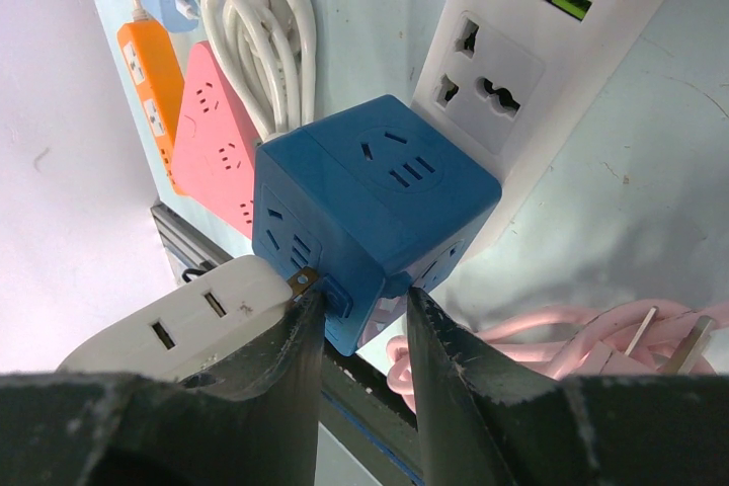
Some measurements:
- A vertical line starts at the photo's centre and slides sideways. To reach a side edge without ever crossing the white power strip at pixel (521, 63), which way should it slide, right or left?
= left
- Fill the blank with right or left so the sentence is incorrect for the camera view: 'The gripper is not to the ___ of the white power strip at pixel (521, 63).'
= left
